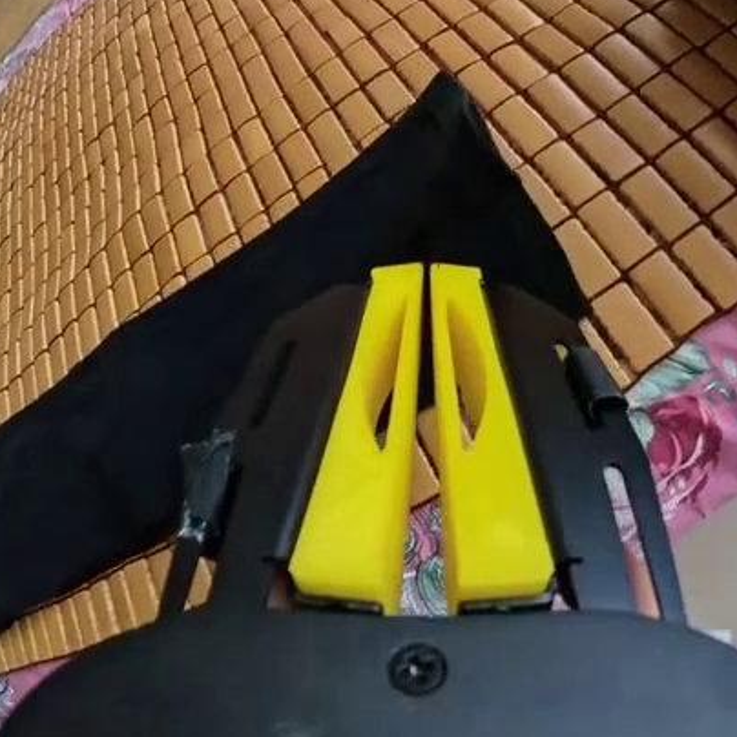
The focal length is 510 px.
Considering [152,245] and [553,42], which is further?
[152,245]

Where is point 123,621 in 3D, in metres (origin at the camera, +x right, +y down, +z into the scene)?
(-0.166, 0.176, 0.314)

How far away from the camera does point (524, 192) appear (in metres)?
0.246

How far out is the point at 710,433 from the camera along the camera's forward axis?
200 mm

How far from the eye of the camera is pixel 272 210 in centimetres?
32.1

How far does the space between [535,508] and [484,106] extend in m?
0.265

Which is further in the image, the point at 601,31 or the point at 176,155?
the point at 176,155

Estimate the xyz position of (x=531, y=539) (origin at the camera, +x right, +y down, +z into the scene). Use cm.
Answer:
(2.1, 2.4, 6.6)

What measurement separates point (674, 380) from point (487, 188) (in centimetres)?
13.7

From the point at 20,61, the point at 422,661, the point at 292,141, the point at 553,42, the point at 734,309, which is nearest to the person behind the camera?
the point at 422,661

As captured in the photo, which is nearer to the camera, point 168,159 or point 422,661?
point 422,661

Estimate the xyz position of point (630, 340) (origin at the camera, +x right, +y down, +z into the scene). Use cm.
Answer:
(11.8, -1.0, 21.3)

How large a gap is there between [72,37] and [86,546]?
700mm

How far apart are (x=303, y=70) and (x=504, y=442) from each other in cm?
35.8

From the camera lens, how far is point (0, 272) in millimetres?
505

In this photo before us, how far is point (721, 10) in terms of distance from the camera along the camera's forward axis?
8.07 inches

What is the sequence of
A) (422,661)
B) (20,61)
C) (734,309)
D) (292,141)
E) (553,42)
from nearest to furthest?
(422,661) < (734,309) < (553,42) < (292,141) < (20,61)

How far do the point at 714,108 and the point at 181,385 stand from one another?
35.4cm

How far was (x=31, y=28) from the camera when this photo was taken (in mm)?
728

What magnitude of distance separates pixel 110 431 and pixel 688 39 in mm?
453

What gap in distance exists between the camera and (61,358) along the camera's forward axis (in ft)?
1.320

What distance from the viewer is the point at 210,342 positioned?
12.50 inches

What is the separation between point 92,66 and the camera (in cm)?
52.2
